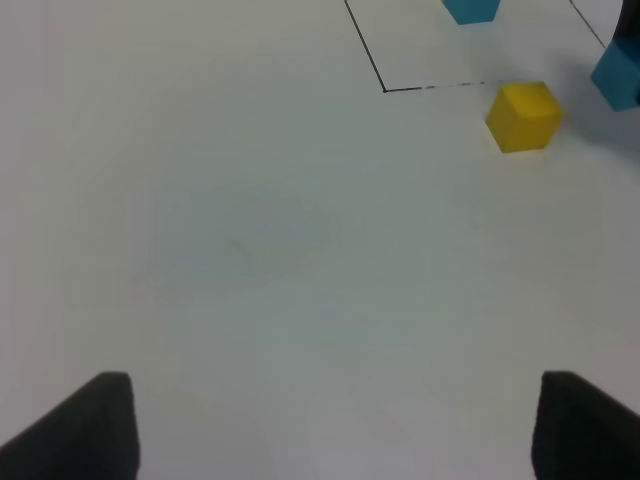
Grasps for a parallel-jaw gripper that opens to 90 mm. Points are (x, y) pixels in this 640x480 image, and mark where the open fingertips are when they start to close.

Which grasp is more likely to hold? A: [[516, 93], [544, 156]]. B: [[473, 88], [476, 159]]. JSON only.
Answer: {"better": "A", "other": "slips"}

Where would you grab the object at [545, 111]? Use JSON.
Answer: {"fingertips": [[488, 101], [535, 152]]}

